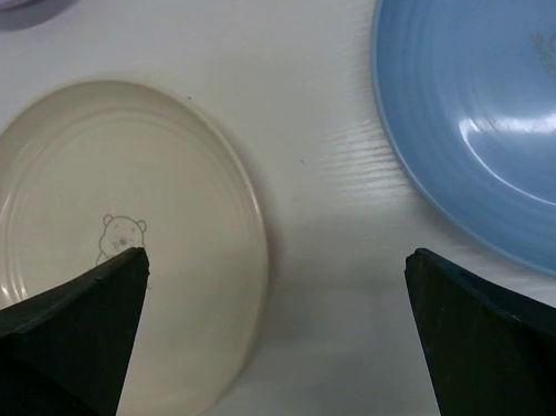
Tell me which of the cream plate @ [65, 178] and the light blue plate @ [496, 112] sits nearer to the lens.
A) the cream plate
B) the light blue plate
B) the light blue plate
So how far away from us is the spot at [491, 13] in this picture?
A) 23 in
B) 13 in
C) 39 in
D) 8 in
D) 8 in
Please report the distance between the lens and the spot at [368, 103].
A) 9 in
B) 14 in
A) 9 in
The spot at [7, 274] further away than the spot at [311, 311]?
A) No
B) Yes
B) Yes
Report the depth value at the spot at [224, 120].
A) 9 in
B) 18 in
A) 9 in
Between the light blue plate @ [496, 112] and the cream plate @ [65, 178], what's the distance?
A) 10 in
B) 7 in
A) 10 in
The spot at [313, 82] closer than 5.5 in to the lens?
A) Yes
B) No
B) No
